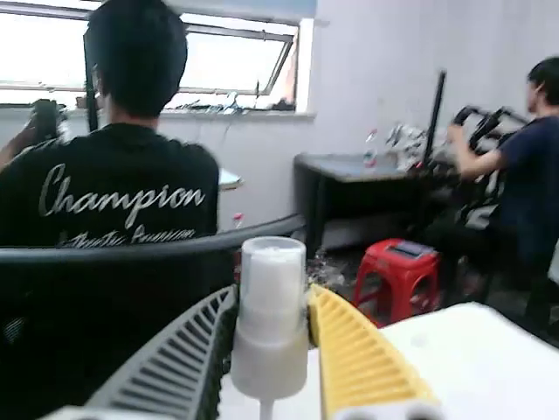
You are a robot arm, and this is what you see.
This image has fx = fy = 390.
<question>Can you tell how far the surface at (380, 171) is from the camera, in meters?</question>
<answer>2.065</answer>
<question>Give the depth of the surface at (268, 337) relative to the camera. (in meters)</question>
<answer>0.117</answer>
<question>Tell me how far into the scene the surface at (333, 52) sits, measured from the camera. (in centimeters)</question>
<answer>225.3</answer>
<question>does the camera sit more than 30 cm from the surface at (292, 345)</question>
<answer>No.</answer>
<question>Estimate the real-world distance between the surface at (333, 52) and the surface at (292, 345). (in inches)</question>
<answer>92.6</answer>
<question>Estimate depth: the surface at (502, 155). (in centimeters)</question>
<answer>157.4</answer>
